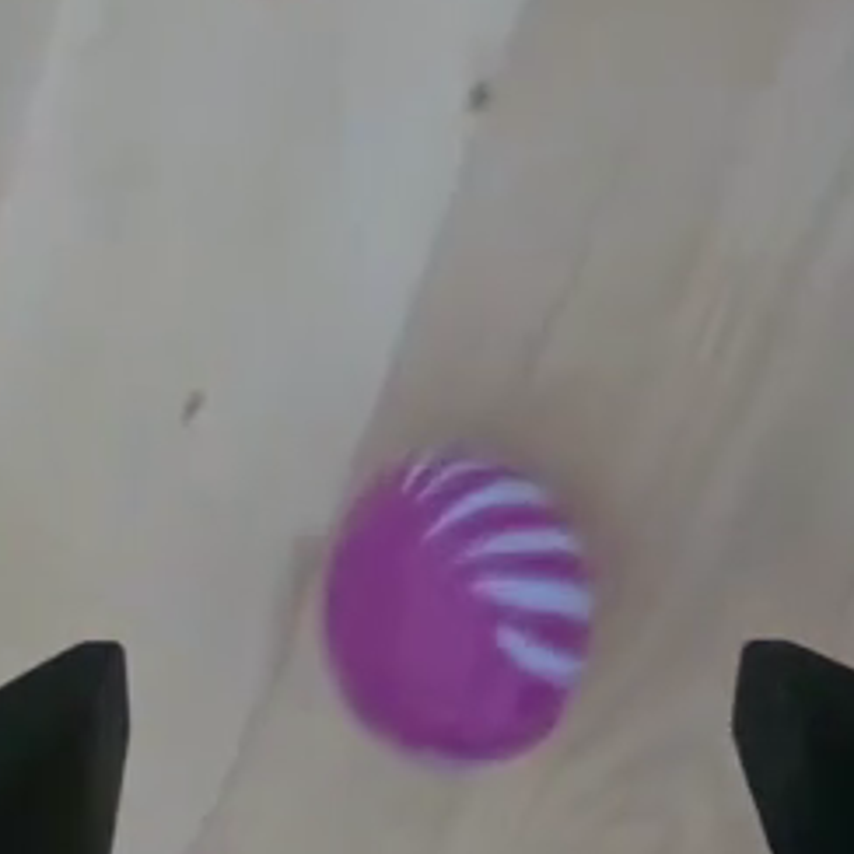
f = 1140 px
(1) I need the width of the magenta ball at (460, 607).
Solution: It's about 4.8 centimeters across.
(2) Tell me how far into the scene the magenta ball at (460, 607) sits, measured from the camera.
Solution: Depth: 18.7 centimeters.
